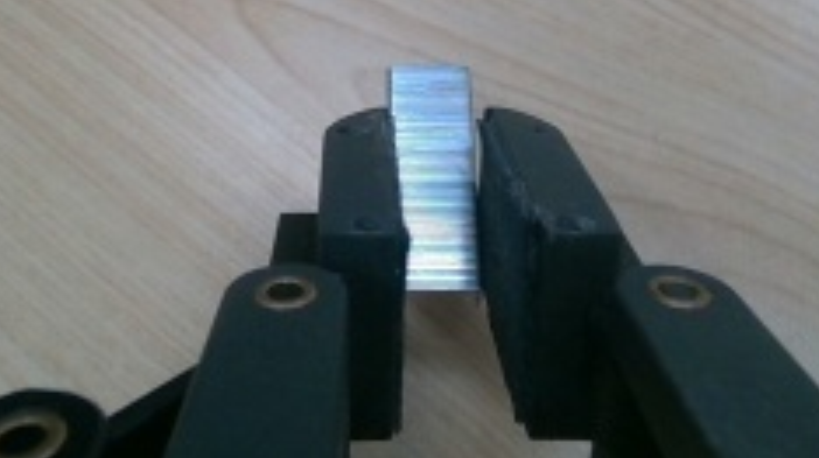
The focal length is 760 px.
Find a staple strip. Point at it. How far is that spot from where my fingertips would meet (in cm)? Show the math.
Where the fingertips would meet: pixel (436, 180), depth ≈ 11.2 cm
Staple strip: pixel (435, 176), depth ≈ 9.4 cm
Ahead = object depth - fingertip depth = 9.4 - 11.2 = -1.8 cm
Right of the fingertips ≈ -0.2 cm
Down from the fingertips ≈ -0.1 cm
Distance = √(ahead² + right² + down²) = √((-1.8)² + (-0.2)² + (-0.1)²) = 1.8 cm
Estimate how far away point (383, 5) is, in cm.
14.8
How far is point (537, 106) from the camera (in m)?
0.135
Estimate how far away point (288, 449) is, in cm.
5.2
